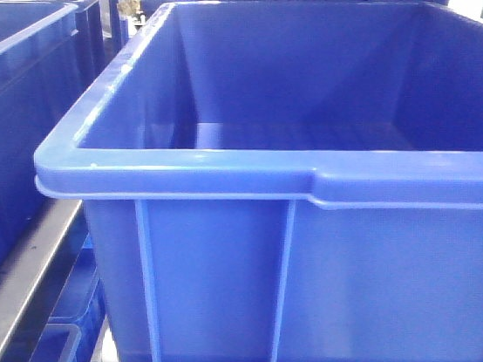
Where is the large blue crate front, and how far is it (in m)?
(326, 149), 0.575 m
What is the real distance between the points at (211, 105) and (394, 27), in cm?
27.0
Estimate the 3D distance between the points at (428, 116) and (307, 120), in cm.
16.8
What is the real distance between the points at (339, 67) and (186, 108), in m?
0.23
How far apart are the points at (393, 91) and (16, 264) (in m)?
0.54
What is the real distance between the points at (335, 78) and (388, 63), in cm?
7.4
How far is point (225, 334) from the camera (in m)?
0.24
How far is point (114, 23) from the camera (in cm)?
89.2
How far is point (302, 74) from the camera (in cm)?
60.7
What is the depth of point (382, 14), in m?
0.57
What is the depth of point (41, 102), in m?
0.46
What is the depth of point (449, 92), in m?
0.48
